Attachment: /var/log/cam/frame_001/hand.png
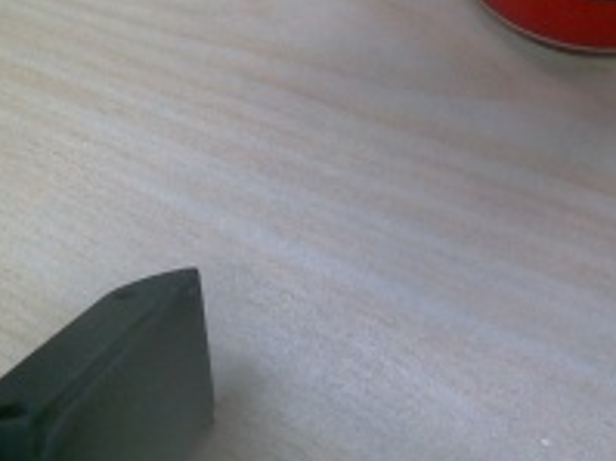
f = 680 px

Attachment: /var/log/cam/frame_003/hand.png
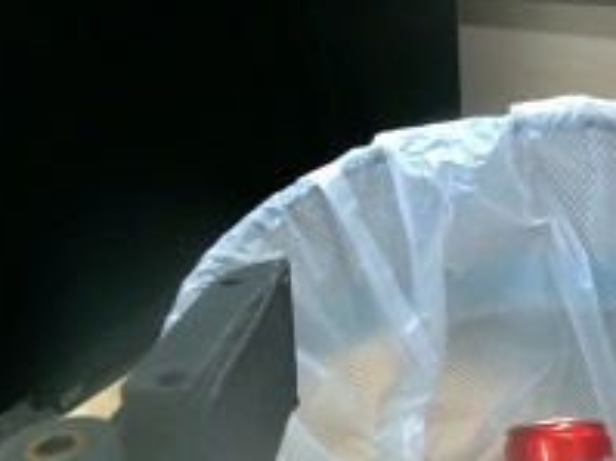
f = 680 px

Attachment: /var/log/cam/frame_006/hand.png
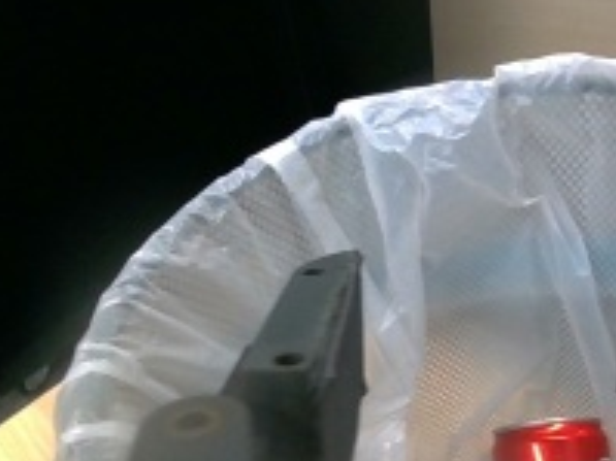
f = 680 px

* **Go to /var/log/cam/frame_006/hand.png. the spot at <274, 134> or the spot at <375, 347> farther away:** the spot at <274, 134>
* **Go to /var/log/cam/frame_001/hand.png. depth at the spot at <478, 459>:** 9.5 centimeters
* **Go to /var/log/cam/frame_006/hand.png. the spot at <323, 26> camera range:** 120.8 centimeters
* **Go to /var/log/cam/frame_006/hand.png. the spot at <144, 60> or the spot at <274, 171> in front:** the spot at <274, 171>
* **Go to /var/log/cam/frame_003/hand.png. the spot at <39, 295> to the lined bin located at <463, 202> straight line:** 98.9 centimeters
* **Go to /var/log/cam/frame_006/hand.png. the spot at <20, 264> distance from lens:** 111.1 centimeters
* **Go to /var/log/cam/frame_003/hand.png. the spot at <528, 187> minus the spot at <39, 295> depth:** -85.1 centimeters
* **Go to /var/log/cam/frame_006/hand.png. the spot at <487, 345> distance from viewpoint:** 30.5 centimeters
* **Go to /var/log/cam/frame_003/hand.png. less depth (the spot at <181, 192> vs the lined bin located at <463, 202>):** the lined bin located at <463, 202>
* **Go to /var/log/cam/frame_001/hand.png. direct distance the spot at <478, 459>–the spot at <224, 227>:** 5.9 centimeters
